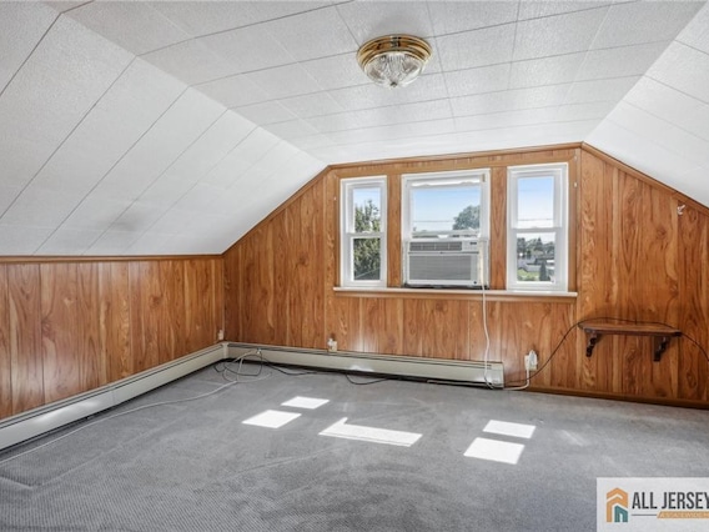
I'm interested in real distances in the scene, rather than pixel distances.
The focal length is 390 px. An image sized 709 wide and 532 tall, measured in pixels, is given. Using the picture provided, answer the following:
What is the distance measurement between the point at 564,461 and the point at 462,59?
7.36ft

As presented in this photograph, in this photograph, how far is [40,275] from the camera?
2.66m

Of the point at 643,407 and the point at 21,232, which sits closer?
the point at 21,232

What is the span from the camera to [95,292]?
3031 millimetres

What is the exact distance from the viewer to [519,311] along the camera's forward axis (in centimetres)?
340

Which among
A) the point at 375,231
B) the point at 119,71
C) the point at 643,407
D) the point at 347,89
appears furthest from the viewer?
the point at 375,231

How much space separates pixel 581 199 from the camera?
127 inches

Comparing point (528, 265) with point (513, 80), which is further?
point (528, 265)

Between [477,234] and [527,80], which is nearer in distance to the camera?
[527,80]

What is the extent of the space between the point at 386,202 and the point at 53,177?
2617 mm

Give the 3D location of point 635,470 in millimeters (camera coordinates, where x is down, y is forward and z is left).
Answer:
(1126, 2142, -1554)

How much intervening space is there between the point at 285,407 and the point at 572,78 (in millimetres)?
2861

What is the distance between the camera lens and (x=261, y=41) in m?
1.69

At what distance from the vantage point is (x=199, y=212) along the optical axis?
10.9ft

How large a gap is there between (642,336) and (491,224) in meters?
1.48

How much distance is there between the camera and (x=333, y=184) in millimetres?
3990

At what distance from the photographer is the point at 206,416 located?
2.89 m

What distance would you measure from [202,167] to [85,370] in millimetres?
1752

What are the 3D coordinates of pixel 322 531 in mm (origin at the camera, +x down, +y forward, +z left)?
(1154, 1697, 138)

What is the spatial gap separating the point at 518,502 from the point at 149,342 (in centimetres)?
312

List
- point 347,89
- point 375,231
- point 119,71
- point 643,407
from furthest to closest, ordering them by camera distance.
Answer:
point 375,231, point 643,407, point 347,89, point 119,71

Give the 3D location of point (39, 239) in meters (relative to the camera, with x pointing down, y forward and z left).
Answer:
(-0.17, 2.48, 1.99)

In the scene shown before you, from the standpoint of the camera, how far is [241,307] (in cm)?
440
